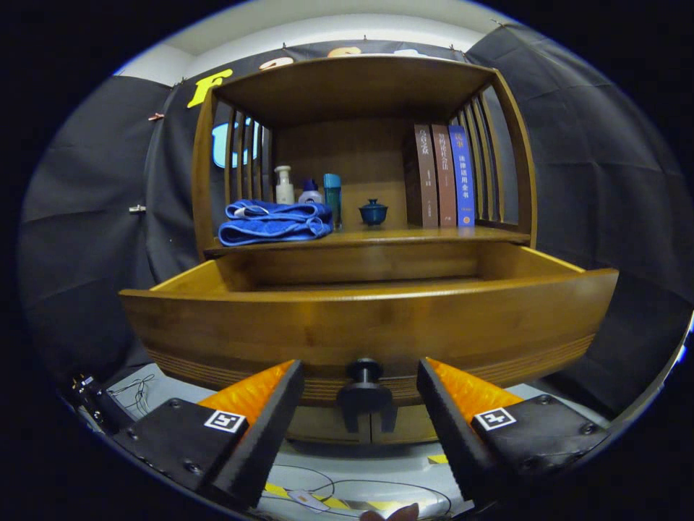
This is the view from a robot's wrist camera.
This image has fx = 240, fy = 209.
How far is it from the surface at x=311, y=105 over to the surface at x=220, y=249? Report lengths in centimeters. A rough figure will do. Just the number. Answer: 44
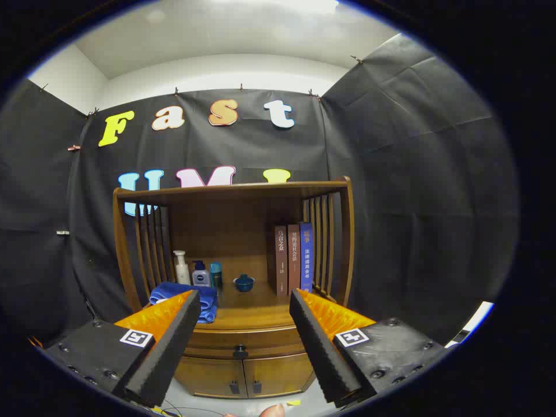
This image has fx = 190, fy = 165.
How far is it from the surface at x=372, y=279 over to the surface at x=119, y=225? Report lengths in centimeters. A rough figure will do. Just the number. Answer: 114
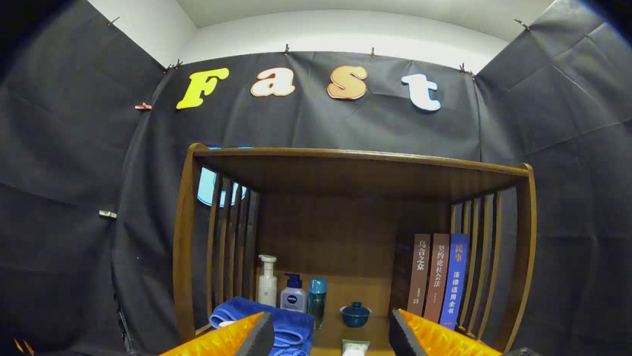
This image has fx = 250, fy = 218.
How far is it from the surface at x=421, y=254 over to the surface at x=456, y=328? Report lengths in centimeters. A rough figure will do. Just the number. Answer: 23
